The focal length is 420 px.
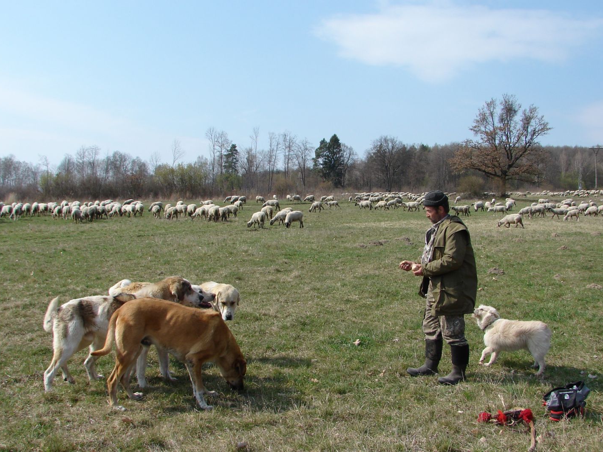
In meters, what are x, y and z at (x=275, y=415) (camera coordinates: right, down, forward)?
(-0.27, 1.96, 4.39)

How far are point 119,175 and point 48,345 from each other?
223 ft

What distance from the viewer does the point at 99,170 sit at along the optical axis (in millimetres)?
78524

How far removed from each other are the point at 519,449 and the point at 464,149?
204ft

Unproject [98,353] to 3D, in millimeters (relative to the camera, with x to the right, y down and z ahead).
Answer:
(-2250, 1417, 4781)

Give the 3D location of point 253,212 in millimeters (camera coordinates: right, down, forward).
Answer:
(-4658, -1306, 41857)

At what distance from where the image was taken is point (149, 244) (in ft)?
59.0

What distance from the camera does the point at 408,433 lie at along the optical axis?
3913 millimetres

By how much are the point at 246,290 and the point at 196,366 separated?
5605mm

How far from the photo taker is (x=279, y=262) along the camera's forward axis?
14022 millimetres

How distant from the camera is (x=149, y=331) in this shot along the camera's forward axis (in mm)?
4834

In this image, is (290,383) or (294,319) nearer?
(290,383)

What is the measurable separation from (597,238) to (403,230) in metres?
9.12

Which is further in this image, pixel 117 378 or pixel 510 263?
pixel 510 263

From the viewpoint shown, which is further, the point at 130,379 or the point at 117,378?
the point at 130,379

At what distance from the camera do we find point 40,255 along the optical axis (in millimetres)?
15500

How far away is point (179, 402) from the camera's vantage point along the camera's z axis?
4882 mm

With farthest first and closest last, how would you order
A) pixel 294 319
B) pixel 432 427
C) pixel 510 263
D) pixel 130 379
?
pixel 510 263 → pixel 294 319 → pixel 130 379 → pixel 432 427

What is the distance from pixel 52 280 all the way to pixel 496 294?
11.3m

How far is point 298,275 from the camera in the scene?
12.1 meters

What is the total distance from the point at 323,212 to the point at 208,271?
3046 cm

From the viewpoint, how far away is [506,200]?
43.6 m

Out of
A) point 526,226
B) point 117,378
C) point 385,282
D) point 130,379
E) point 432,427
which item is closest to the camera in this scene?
point 432,427
